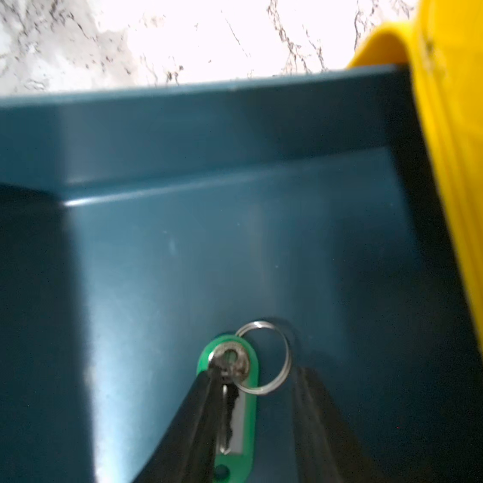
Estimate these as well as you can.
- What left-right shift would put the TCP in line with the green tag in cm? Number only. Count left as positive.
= 0.6
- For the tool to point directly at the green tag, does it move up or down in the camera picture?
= down
